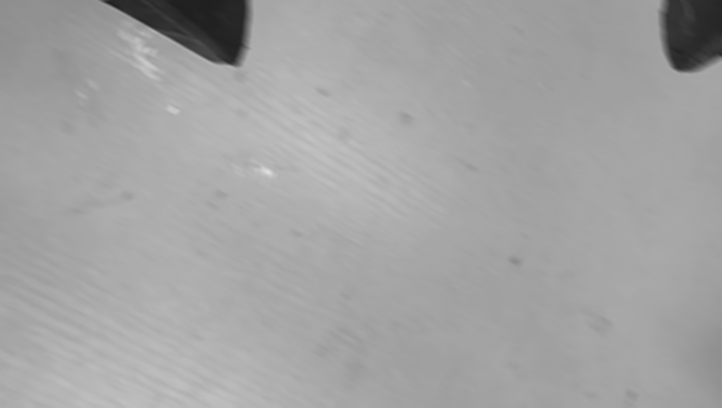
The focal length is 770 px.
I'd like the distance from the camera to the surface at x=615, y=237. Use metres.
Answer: 0.422 m
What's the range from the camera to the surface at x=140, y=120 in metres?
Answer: 0.311 m
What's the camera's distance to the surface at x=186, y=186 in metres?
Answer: 0.318 m
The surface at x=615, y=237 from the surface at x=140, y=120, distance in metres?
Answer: 0.260 m
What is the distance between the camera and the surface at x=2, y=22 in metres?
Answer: 0.291 m
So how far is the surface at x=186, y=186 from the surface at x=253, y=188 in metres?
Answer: 0.028 m
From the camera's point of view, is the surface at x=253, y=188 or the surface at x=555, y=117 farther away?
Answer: the surface at x=555, y=117
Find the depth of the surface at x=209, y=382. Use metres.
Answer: 0.318 m
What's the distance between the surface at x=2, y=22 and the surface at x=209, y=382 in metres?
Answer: 0.157 m
